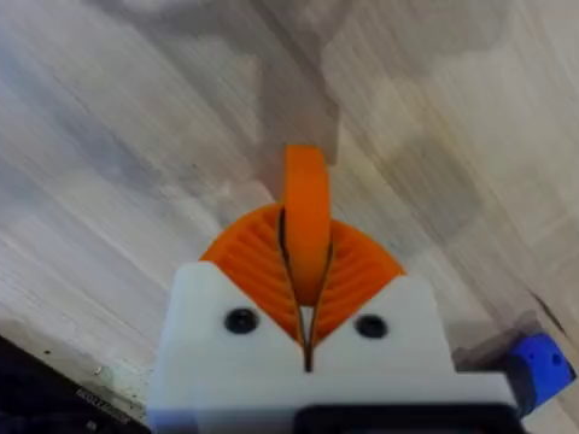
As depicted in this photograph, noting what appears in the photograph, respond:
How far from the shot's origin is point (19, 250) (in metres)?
0.26

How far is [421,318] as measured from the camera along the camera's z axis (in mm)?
136

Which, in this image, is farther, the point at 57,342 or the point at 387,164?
the point at 57,342

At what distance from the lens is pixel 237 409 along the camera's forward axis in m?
0.10

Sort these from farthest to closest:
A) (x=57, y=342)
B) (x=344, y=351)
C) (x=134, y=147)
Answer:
(x=57, y=342) → (x=134, y=147) → (x=344, y=351)

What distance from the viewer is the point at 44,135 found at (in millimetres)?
228

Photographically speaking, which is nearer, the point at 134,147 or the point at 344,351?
the point at 344,351

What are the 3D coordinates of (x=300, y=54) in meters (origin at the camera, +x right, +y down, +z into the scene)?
(0.006, -0.081, 0.219)

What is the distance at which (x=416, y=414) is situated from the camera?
0.10m

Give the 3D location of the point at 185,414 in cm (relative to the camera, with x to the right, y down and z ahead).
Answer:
(-2.5, 4.6, 10.5)

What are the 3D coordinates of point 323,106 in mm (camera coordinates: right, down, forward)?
(18, -58, 231)

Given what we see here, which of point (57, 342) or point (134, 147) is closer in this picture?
point (134, 147)

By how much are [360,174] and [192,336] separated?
0.15m

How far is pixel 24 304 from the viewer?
27.1cm

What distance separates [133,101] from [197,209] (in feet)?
0.22

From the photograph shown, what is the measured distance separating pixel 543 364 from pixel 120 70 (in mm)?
308

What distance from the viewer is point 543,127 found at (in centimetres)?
24.4

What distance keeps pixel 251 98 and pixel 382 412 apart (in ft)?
0.56

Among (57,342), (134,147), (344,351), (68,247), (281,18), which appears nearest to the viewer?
(344,351)

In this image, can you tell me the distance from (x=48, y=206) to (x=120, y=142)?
0.184ft

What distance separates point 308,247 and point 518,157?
15.3cm

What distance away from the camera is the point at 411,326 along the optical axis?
5.22 inches

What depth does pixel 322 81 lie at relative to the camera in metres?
0.23
